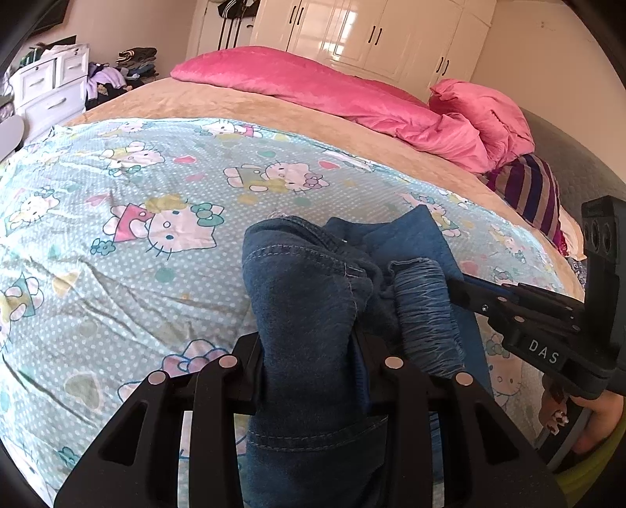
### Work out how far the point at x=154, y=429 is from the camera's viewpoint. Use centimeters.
Its depth is about 4.1 centimeters.

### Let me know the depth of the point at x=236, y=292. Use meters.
0.171 meters.

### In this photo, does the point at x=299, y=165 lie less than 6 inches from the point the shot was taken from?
no

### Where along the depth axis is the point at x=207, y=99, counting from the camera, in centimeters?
Approximately 55.0 centimeters.

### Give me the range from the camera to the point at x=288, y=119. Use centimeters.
About 51.4 centimeters from the camera.

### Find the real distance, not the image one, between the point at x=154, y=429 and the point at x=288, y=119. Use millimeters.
roughly 608 millimeters

